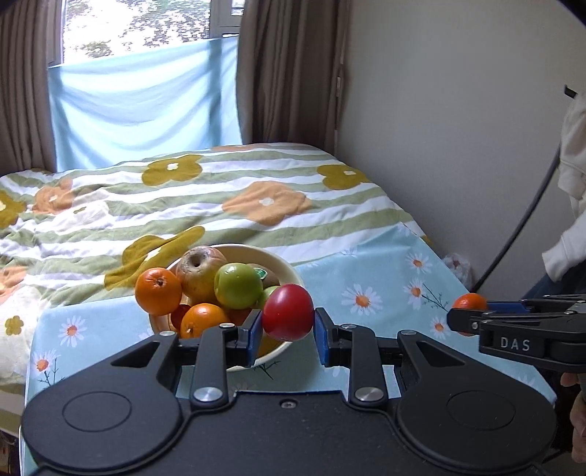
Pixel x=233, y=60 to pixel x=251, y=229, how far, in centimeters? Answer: The distance is about 112.3cm.
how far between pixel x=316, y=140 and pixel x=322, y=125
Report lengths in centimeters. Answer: About 9.5cm.
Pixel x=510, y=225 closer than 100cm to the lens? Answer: yes
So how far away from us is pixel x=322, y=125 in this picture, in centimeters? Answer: Looks like 146.5cm.
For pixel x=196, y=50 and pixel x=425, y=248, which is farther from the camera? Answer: Pixel x=196, y=50, by depth.
